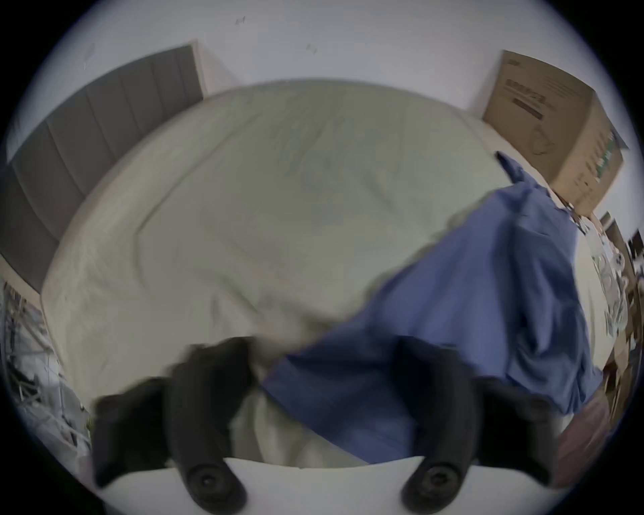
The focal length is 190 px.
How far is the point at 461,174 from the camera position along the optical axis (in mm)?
194

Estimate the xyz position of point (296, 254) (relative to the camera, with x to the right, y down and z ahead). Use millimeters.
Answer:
(-17, -3, 127)

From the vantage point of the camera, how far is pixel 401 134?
0.239 metres

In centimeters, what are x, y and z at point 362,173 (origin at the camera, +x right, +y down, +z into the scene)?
(4.0, -8.4, 17.5)

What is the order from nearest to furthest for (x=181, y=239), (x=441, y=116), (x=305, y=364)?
(x=305, y=364) < (x=181, y=239) < (x=441, y=116)

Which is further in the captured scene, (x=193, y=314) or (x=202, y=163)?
(x=202, y=163)

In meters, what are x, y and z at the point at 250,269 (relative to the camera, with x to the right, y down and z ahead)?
(-0.048, 0.007, 0.121)

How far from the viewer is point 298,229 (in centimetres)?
13.8

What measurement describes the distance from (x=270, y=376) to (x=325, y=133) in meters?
0.275

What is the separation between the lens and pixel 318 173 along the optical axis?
0.174 m

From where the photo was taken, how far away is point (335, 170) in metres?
0.176

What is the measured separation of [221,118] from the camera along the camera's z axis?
0.301 m

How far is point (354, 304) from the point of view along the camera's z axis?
0.365 ft

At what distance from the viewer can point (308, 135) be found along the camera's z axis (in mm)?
221

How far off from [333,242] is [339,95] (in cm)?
48.3

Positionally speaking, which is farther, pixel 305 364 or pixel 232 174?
pixel 232 174

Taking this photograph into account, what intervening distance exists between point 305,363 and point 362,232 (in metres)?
0.097

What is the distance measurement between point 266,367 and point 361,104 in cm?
48.5

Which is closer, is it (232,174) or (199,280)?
(199,280)

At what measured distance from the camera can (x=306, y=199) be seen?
6.04 inches

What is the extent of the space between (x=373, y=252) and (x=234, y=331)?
4.08 inches

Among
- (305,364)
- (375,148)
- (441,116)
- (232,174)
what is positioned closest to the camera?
(305,364)

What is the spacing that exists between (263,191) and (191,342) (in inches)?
5.27
